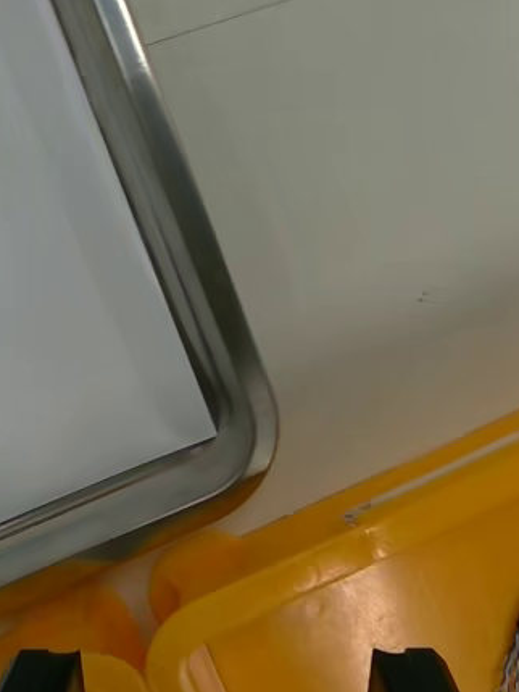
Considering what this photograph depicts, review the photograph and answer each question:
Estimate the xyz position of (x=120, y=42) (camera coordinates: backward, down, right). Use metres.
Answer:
(-0.229, -0.110, -0.051)

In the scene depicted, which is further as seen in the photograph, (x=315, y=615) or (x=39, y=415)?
(x=315, y=615)

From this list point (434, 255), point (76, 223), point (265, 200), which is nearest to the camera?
point (76, 223)

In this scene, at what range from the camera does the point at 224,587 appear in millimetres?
219

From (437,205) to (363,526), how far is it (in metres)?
0.152

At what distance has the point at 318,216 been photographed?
0.929 ft

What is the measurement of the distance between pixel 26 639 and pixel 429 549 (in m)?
0.190

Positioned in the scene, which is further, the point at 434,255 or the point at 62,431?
the point at 434,255

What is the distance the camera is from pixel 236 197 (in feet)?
0.896

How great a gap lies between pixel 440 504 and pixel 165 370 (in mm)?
123

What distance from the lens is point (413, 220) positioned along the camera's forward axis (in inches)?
11.61

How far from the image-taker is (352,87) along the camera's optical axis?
280 millimetres

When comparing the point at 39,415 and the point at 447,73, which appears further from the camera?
the point at 447,73

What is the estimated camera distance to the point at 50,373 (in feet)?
0.853

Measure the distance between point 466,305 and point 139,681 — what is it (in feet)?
0.705

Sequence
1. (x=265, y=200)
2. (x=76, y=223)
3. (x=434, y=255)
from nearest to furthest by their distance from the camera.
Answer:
1. (x=76, y=223)
2. (x=265, y=200)
3. (x=434, y=255)

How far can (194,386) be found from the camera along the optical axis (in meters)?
0.275

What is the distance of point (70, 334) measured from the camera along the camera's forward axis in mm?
260

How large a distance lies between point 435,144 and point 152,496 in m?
0.200

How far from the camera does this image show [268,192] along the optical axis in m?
0.276

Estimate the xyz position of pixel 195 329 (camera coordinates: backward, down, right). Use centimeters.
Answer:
(-26.5, -0.7, -2.7)

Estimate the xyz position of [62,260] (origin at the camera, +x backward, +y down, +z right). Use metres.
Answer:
(-0.256, -0.035, -0.080)

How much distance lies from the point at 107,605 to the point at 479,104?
0.279m
